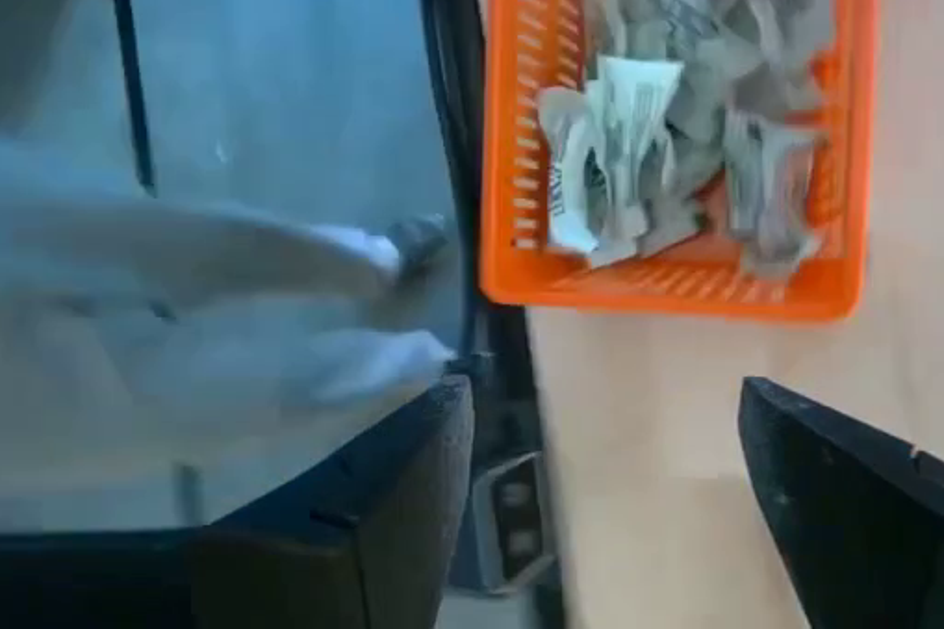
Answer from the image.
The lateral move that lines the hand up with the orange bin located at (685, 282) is three centimetres right.
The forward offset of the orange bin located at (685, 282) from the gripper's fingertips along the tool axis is nine centimetres.
